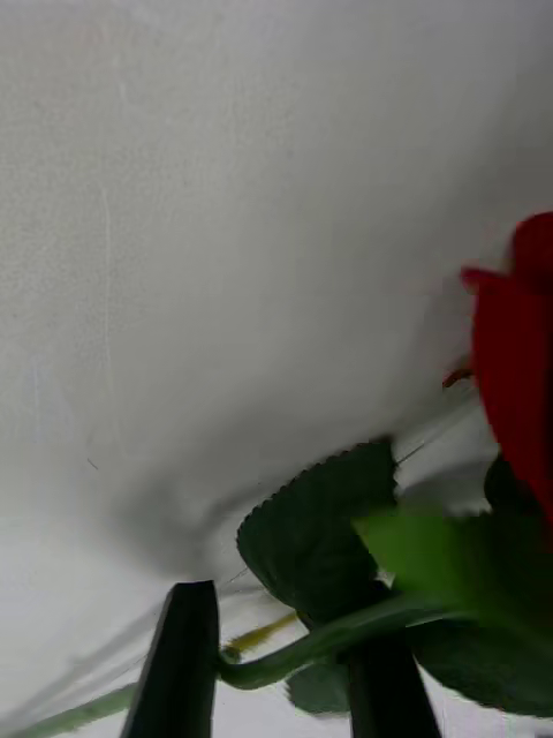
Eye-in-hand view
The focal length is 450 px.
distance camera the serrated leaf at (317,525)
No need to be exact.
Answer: approximately 9 centimeters
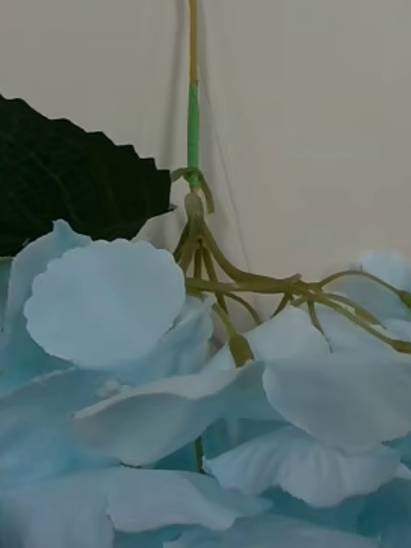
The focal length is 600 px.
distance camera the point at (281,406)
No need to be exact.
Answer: approximately 10 centimeters
